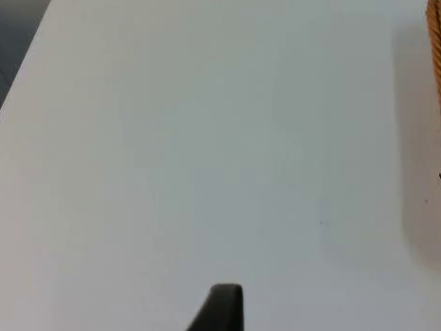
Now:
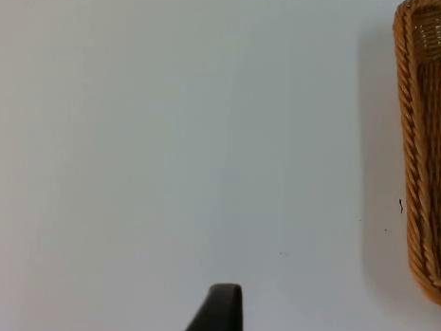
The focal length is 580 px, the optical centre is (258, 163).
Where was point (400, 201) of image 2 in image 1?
[440, 175]
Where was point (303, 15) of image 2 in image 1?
[340, 17]
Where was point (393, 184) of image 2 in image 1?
[432, 158]
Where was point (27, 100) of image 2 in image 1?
[84, 94]
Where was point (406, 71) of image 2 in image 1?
out of view
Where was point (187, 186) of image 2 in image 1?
[232, 163]
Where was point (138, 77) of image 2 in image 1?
[186, 73]
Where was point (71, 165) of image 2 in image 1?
[124, 147]
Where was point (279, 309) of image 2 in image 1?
[323, 270]
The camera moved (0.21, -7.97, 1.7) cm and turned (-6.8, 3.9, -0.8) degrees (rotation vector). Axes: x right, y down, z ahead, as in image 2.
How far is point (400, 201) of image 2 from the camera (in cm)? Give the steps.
Match in image 1: (440, 175)
Lens distortion: small
Without the rotation = (440, 175) rotated by (6.8, -3.9, 0.8) degrees = (398, 109)
Parallax in y = 109 - 201 = -92 px
Pixels from centre = 109 - 163 = -54 px
Depth = (focal length * move down - pixels from centre * move ahead) / parallax = (580 * (-7.97) - (-54) * 1.7) / (-92) = (-4622.6 - (-91.8)) / (-92) = -4530.8 / (-92) = 49.2 cm
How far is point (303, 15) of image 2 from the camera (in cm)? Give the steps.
Match in image 1: (340, 17)
Lens distortion: small
Without the rotation = (340, 17) rotated by (6.8, -3.9, 0.8) degrees = (305, -56)
Parallax in y = -56 - 15 = -71 px
Pixels from centre = -56 - 163 = -219 px
Depth = (focal length * move down - pixels from centre * move ahead) / parallax = (580 * (-7.97) - (-219) * 1.7) / (-71) = (-4622.6 - (-372.3)) / (-71) = -4250.3 / (-71) = 59.9 cm
